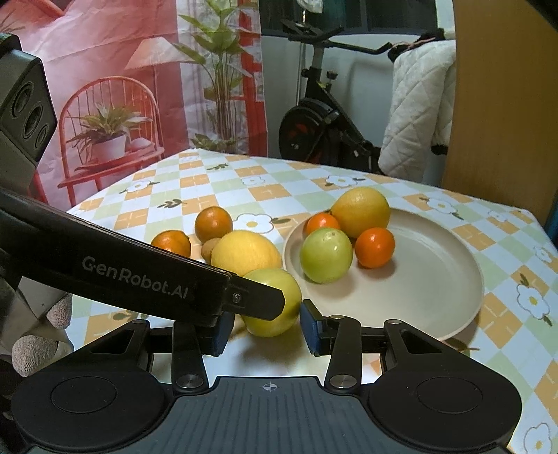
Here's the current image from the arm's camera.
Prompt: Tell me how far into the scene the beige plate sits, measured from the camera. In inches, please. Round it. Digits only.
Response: 8

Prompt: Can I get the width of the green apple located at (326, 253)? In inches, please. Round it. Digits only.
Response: 2

